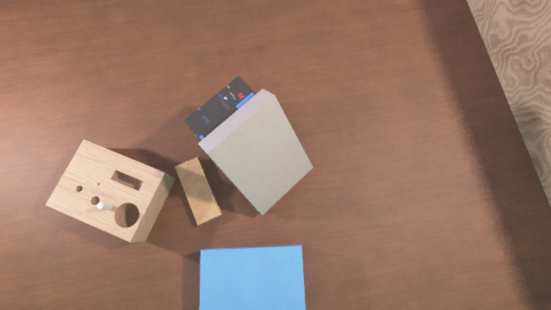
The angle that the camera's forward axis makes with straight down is 14 deg.
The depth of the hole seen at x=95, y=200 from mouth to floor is 1.3 cm.
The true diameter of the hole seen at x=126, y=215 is 4.7 cm.
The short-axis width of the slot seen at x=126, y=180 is 2.0 cm.
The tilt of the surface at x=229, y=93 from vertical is 90 deg.
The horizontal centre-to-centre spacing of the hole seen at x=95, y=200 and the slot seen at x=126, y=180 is 6.8 cm.
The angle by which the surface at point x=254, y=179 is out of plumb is 36 deg.
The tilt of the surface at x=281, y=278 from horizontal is 0 deg.
